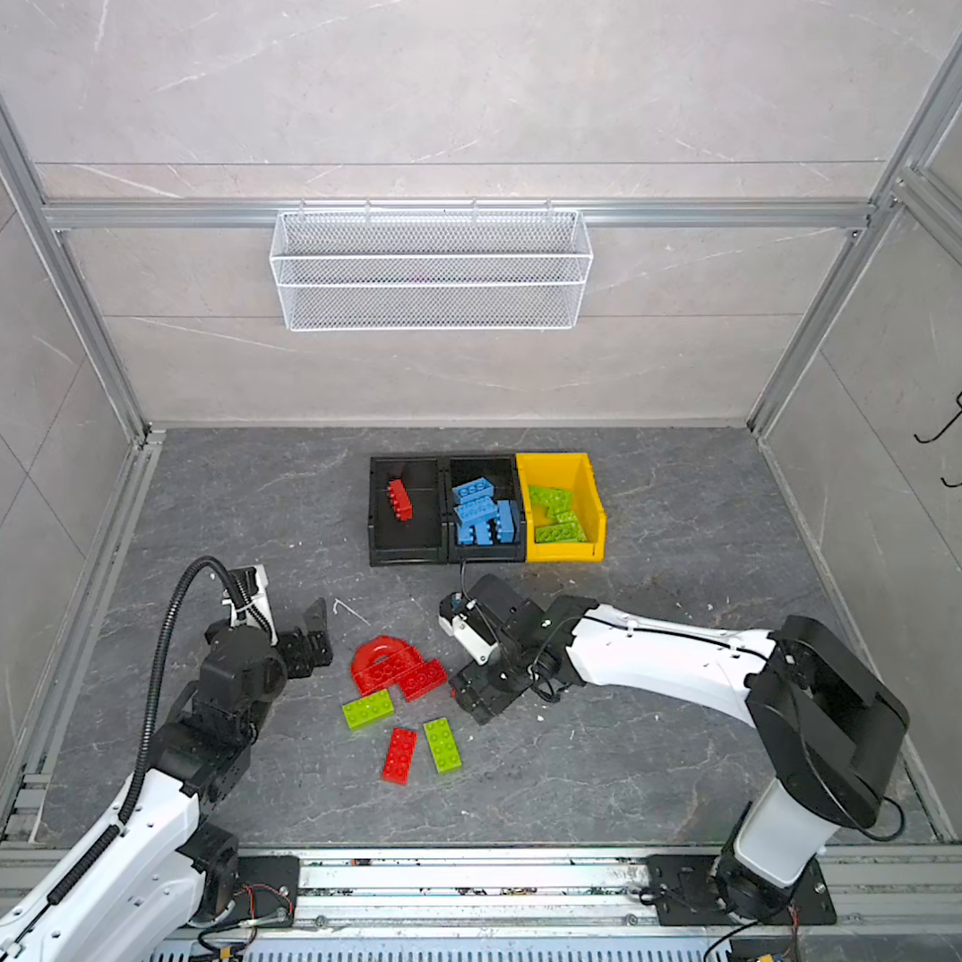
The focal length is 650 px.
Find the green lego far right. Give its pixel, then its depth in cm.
(553, 502), 109.4 cm
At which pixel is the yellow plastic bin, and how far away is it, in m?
(563, 505), 1.106 m
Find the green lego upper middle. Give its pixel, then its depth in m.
(562, 528), 1.055 m
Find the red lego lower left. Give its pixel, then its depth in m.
(400, 753), 0.837 m
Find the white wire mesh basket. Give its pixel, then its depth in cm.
(321, 281), 95.6 cm
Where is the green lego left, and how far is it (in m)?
(371, 708), 0.874 m
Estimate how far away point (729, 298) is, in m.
1.07
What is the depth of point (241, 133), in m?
0.86
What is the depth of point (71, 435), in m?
1.04
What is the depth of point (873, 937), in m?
0.72
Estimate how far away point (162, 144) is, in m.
0.88
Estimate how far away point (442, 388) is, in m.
1.21
